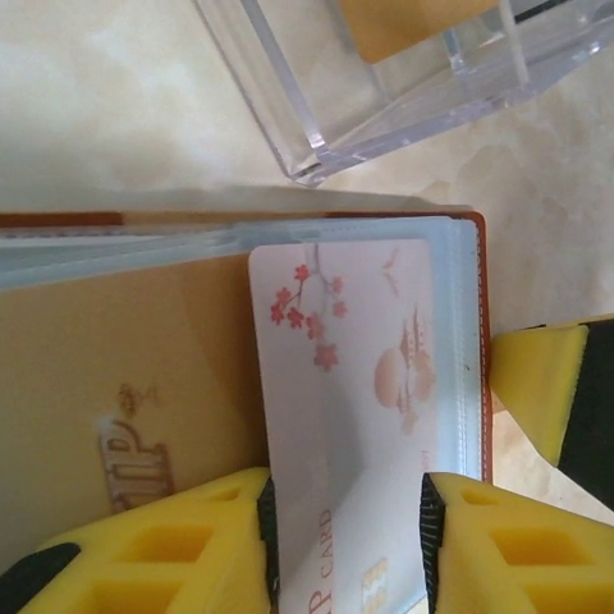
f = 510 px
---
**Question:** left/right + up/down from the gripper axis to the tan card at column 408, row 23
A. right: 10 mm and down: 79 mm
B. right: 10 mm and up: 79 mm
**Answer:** B

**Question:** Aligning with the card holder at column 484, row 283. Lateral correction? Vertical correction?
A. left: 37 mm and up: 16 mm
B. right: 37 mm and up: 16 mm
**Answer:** B

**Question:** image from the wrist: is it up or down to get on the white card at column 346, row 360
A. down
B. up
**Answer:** B

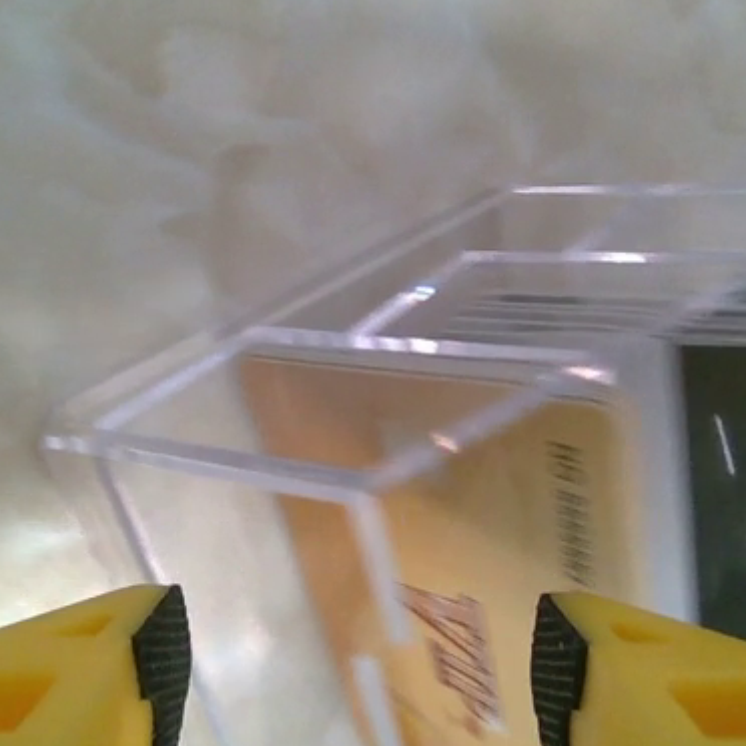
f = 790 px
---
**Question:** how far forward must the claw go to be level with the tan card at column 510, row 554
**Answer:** 12 mm

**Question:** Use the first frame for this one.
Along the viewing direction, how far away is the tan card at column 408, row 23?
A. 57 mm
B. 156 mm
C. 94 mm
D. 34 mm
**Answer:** C

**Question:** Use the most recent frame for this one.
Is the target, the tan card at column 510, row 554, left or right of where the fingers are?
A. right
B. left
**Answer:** A

